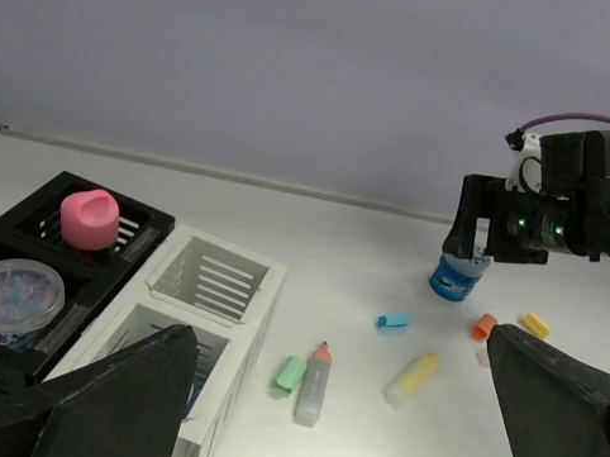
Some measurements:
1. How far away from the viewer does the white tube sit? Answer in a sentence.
Relative to the camera, the white tube sits at a depth of 20.4 inches.
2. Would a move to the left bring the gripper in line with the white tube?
Yes.
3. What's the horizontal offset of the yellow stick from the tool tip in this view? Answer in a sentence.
The lateral move that lines the hand up with the yellow stick is 2.7 inches to the right.
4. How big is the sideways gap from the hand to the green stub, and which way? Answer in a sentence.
To line the gripper up with the green stub, it needs to move 2.6 inches to the left.
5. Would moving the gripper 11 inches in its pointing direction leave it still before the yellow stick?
No.
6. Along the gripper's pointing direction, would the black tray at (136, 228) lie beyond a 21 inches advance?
No.
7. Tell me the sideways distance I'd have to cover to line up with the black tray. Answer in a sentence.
Seen from the wrist camera, the black tray is offset from the fingertips by 7.7 inches to the left.
